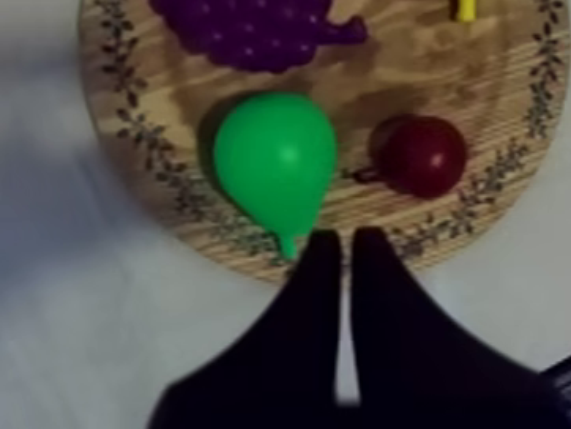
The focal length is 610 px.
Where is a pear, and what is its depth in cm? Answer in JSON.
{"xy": [275, 160], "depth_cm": 33.0}
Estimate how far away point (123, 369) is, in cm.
36.0
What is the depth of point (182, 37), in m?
0.360
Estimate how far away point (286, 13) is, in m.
0.332
